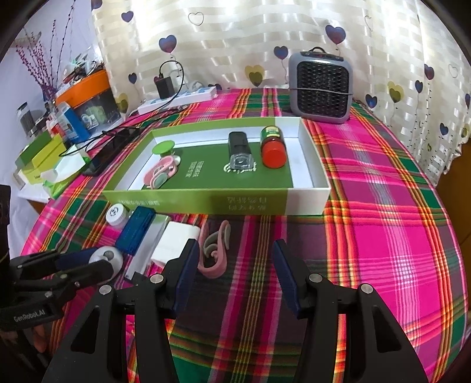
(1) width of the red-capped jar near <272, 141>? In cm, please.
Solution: 2.8cm.
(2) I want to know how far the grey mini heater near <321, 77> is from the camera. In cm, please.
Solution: 22.5cm.
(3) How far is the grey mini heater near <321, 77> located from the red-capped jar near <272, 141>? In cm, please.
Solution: 16.9cm.
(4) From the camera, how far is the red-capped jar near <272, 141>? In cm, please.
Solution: 19.6cm.
